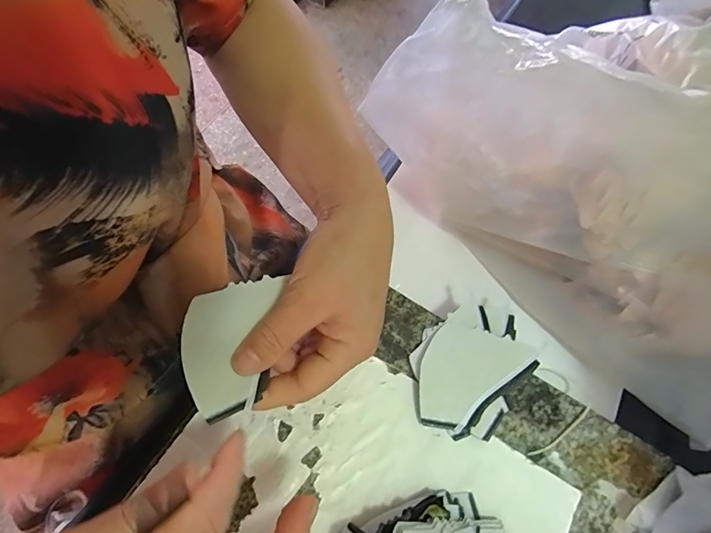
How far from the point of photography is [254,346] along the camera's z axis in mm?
230

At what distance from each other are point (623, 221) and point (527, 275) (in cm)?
9.7

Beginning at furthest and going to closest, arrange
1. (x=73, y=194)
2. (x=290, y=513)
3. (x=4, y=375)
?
1. (x=4, y=375)
2. (x=73, y=194)
3. (x=290, y=513)

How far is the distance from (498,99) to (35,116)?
237mm

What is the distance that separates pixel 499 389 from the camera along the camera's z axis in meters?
0.29

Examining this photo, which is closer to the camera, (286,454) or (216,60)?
(286,454)

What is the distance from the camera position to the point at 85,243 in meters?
0.23

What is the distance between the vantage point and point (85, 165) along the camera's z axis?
0.20 meters

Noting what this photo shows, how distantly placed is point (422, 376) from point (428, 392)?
0.01 meters

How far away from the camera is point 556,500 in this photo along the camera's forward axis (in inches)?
10.61

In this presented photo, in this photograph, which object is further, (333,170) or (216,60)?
(216,60)

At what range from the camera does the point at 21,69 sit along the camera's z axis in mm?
168

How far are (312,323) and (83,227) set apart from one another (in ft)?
0.47

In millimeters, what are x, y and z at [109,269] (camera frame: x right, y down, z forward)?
(-150, 2, 242)

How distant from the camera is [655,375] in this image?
0.30m

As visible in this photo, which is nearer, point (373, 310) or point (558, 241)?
point (373, 310)

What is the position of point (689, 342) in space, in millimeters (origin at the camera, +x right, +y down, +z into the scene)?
(237, 54, 294)

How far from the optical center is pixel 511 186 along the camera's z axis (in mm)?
278

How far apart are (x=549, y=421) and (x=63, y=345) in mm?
335

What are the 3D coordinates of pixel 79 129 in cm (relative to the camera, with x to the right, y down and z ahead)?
(-13.5, -6.7, 19.3)

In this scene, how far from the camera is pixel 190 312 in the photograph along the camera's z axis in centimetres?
24.5

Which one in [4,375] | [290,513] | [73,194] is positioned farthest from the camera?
[4,375]

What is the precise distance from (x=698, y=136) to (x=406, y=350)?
9.05 inches
